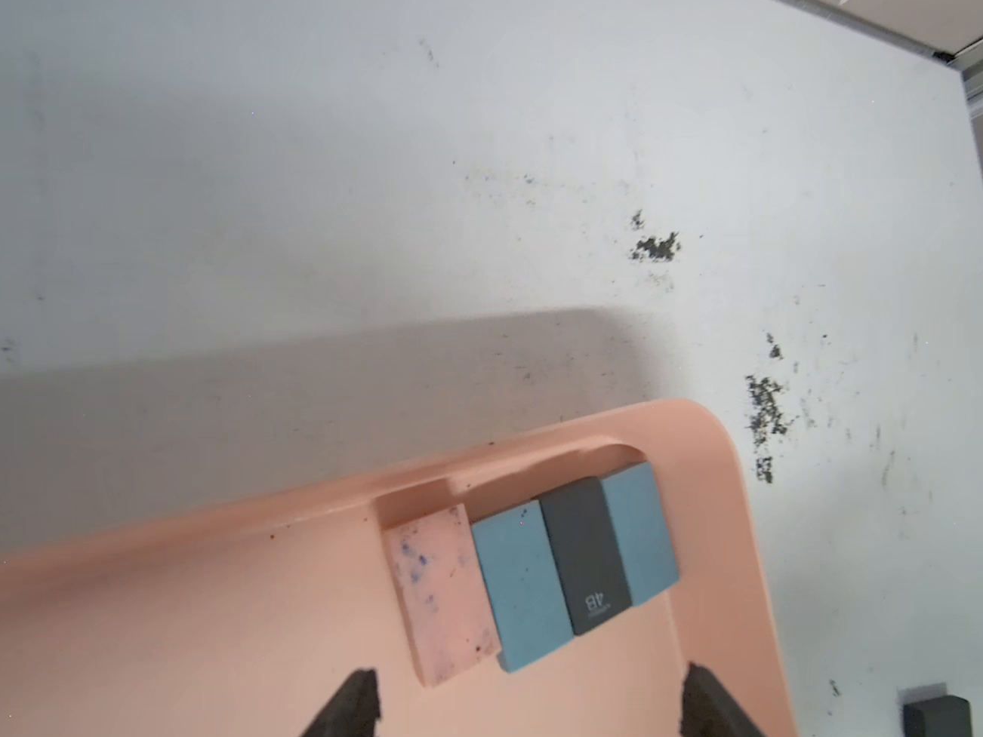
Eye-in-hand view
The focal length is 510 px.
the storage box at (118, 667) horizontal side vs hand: Left.
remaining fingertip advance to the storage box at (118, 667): 0.02 m.
